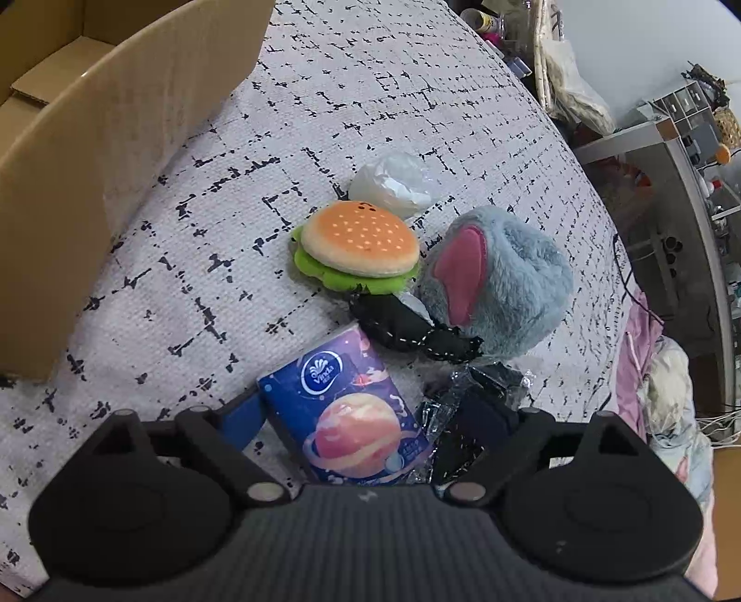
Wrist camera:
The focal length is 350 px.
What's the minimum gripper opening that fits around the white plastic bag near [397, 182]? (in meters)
Around 0.044m, I'd say.
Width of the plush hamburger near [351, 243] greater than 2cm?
Yep
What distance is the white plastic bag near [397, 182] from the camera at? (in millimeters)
I'd say 169mm.
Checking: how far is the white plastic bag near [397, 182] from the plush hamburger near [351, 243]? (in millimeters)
Around 45mm, point to point.
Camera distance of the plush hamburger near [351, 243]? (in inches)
Close to 6.0in.
